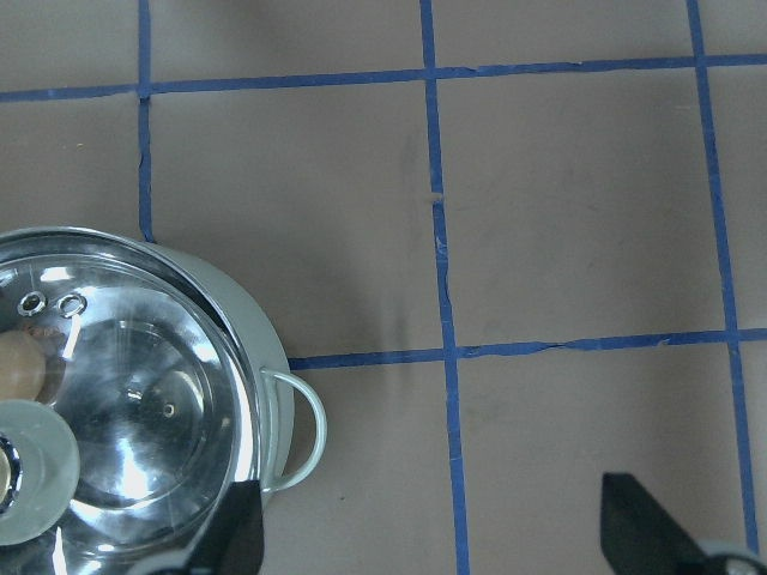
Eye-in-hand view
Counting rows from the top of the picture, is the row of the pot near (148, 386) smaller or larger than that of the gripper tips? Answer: Smaller.
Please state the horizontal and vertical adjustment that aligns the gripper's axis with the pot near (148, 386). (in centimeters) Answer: Left 18.9 cm, down 4.3 cm.
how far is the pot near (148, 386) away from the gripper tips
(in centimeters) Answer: Approximately 31.5 cm.
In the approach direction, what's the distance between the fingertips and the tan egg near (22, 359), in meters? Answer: Approximately 0.225 m.
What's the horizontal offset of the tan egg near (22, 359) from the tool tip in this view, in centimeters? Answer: Left 26.6 cm.
